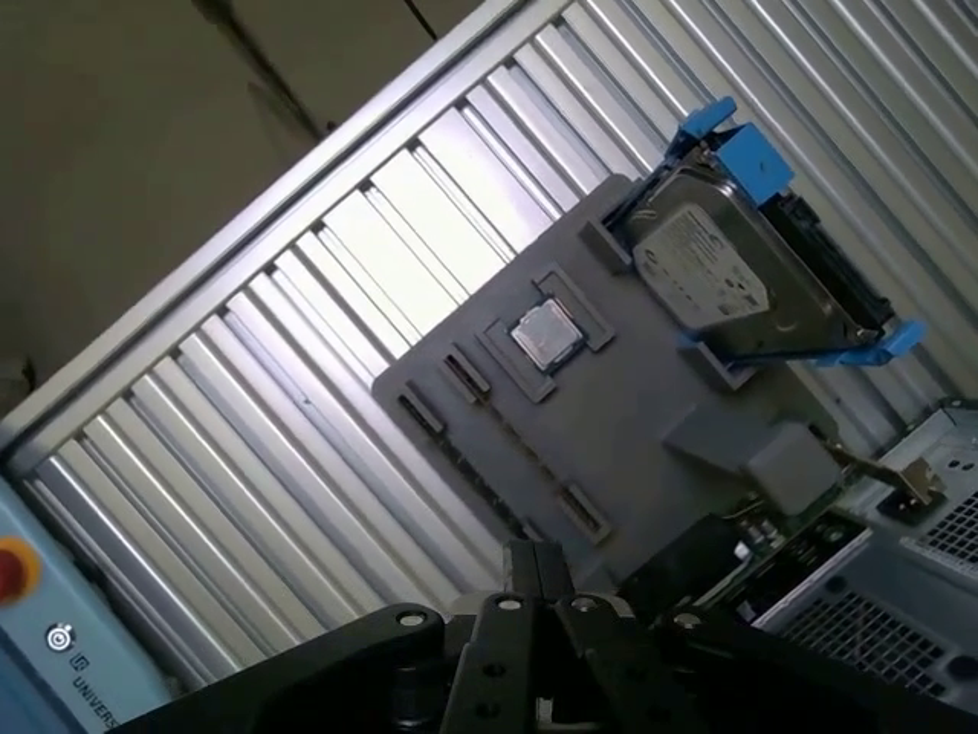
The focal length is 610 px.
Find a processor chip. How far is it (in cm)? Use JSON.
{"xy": [544, 332], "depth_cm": 35.8}
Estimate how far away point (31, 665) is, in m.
0.341
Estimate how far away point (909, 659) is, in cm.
24.5
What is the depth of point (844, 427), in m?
0.381
